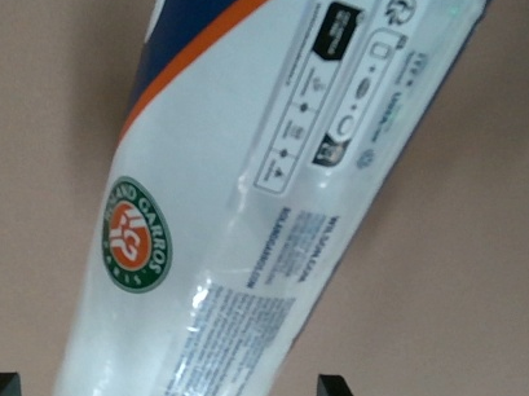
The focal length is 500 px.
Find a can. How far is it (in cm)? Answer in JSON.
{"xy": [313, 20], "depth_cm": 9.2}
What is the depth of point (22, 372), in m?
0.252
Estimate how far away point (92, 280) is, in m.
0.147
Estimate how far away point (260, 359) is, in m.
0.136
